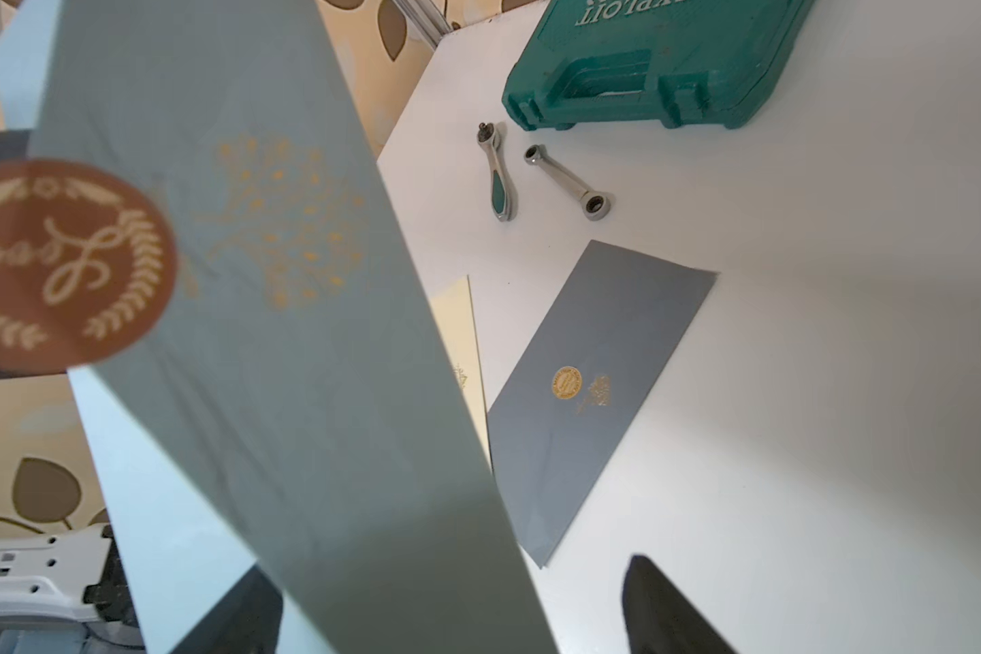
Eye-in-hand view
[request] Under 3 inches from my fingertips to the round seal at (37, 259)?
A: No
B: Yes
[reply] A
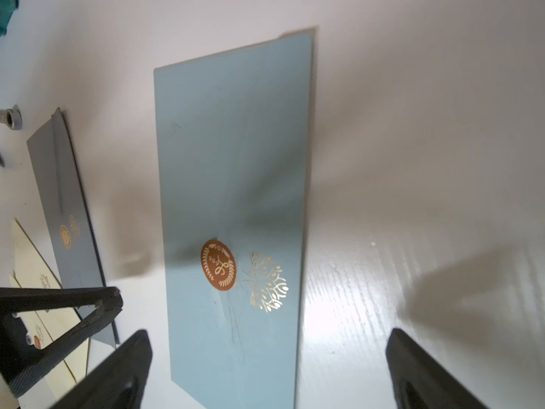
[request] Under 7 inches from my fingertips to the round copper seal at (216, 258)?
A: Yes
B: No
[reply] A
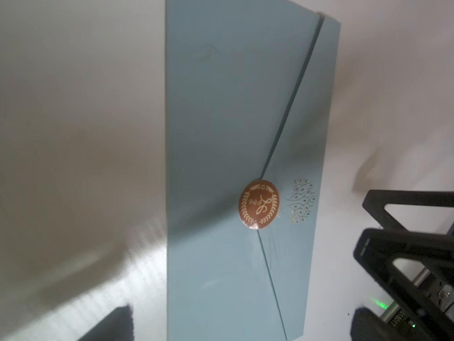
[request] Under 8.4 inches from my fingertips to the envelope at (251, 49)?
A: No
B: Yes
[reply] B
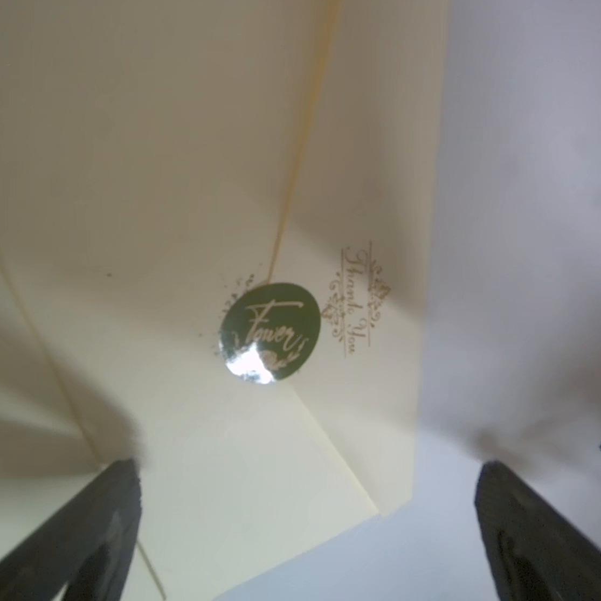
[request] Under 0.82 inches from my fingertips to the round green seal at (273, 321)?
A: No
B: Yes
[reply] A
